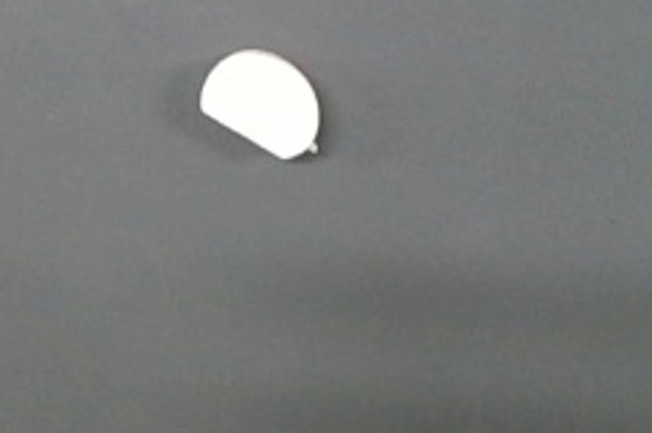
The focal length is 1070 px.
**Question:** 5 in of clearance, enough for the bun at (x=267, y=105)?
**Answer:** yes

